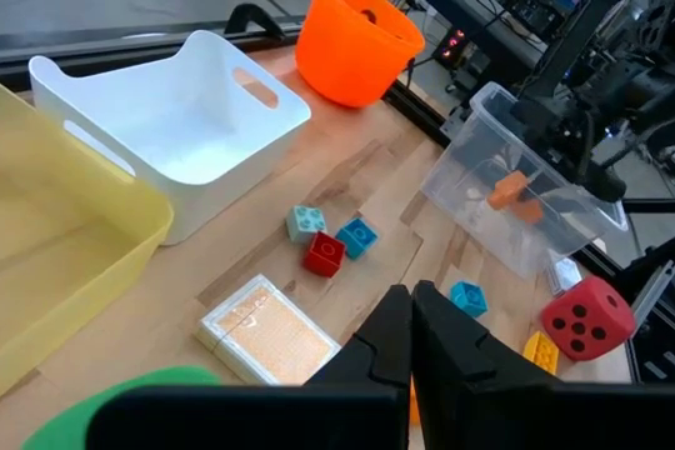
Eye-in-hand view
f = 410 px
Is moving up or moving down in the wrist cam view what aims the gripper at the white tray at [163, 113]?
Up
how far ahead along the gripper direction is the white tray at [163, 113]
Approximately 31.6 cm
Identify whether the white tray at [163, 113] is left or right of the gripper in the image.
Left
